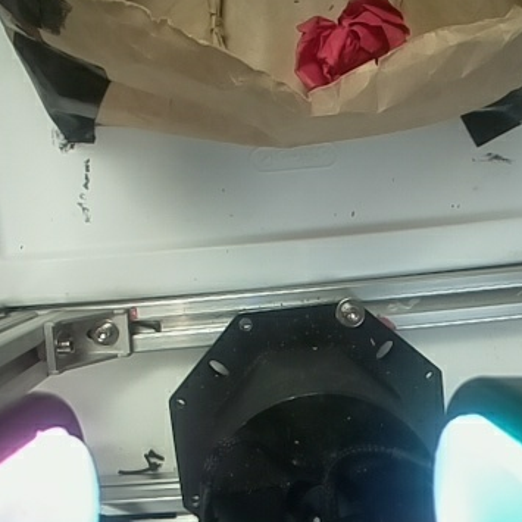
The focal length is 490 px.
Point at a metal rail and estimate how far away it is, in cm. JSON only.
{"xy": [197, 319], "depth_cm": 29.6}
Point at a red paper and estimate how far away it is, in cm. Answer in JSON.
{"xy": [347, 38], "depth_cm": 24.0}
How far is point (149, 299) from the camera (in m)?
0.297
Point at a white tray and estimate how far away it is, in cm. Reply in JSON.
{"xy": [285, 209], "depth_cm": 28.3}
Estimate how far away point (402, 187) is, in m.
0.278
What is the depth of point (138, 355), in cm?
31.2
